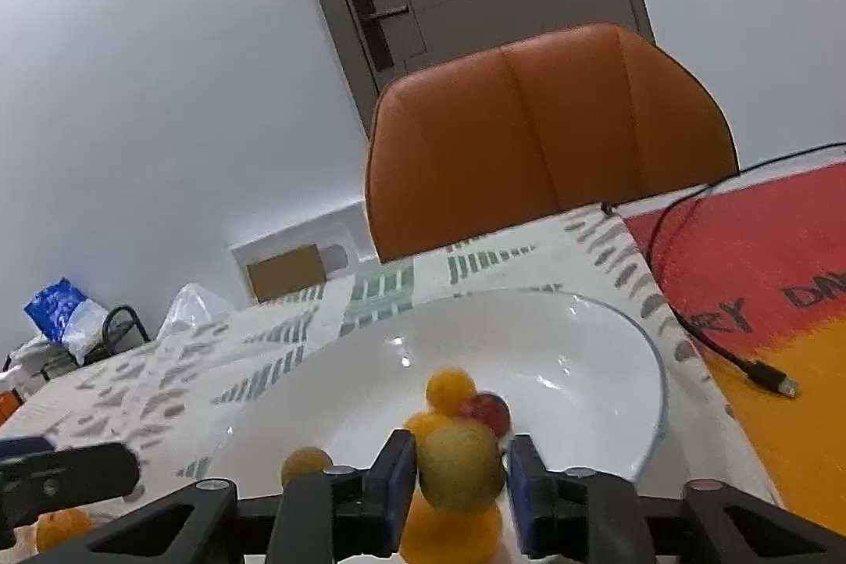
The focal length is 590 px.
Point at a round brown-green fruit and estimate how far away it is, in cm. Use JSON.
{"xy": [461, 461], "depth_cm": 12.7}
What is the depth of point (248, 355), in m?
0.44
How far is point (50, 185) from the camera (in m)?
1.63
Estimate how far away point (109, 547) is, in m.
0.07
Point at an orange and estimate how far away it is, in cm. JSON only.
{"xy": [444, 546], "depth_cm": 18.7}
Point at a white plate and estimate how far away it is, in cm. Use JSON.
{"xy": [578, 373], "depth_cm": 26.4}
